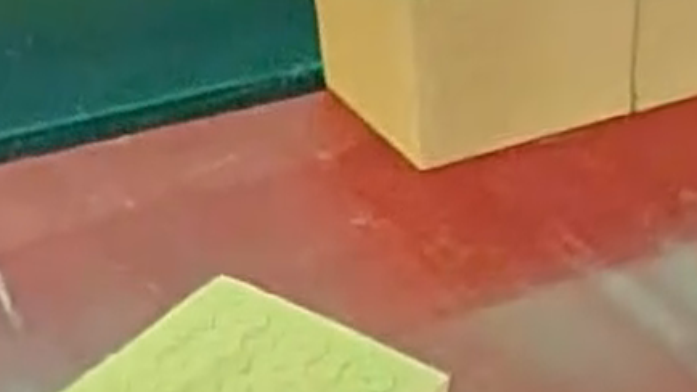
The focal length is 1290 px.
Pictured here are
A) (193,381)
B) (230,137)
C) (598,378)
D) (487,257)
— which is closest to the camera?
(193,381)

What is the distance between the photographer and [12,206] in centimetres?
68.9

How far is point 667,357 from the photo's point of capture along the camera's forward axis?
63.7 cm

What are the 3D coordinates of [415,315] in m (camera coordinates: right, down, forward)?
(0.033, 0.060, 0.648)

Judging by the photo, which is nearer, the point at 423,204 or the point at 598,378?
the point at 598,378

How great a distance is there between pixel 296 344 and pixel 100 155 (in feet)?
0.853

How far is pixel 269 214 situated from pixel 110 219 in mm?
88

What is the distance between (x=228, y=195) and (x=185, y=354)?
9.01 inches

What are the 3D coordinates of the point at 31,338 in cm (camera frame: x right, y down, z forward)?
(-14.8, 6.6, 60.2)

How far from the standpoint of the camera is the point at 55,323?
61.1cm

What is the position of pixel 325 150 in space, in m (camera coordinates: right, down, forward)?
(-0.014, -0.027, 0.754)

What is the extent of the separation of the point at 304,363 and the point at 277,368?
1.1 centimetres

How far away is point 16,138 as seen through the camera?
78.5cm

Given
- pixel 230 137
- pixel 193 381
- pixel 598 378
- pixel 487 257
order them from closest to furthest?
1. pixel 193 381
2. pixel 598 378
3. pixel 487 257
4. pixel 230 137

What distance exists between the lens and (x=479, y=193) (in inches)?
28.46

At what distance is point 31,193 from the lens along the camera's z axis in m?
0.703

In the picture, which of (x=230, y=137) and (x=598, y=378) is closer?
(x=598, y=378)

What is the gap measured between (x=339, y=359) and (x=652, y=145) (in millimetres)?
338

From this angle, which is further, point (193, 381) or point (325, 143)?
point (325, 143)

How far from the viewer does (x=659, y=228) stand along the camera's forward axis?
0.744 meters

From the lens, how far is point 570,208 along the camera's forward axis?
71.8 centimetres

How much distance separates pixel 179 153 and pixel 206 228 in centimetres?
6.9

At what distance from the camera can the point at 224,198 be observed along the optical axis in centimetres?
73.7
